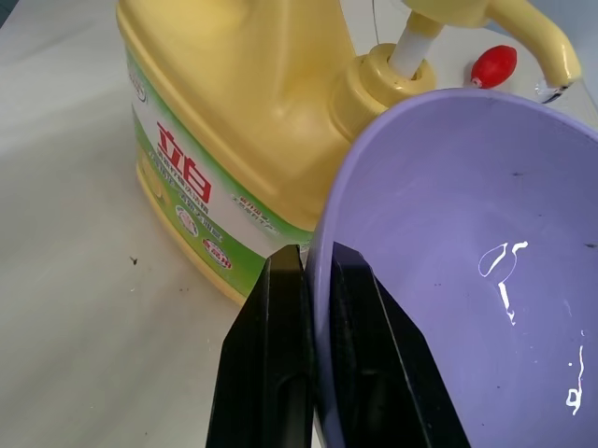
[request] In terms of depth, which comes first from the camera: point x=485, y=125 or point x=207, y=211?
[reply] Point x=485, y=125
[request] Calculate the distance from point x=267, y=55 to point x=207, y=211. Report lengths in mm. No need to be exact. Write numbers in words.
[reply] Seventy-six millimetres
[request] How far away does point x=267, y=55 sit from the point where this was shot? Report lengths in mm. No need to be exact. Write numbers in words.
[reply] One hundred twenty millimetres
[request] I'd like to know the distance between point x=541, y=245 and point x=455, y=349. Report lengths in mm. No need to be exact. Write numbers in words.
[reply] Fifty-four millimetres
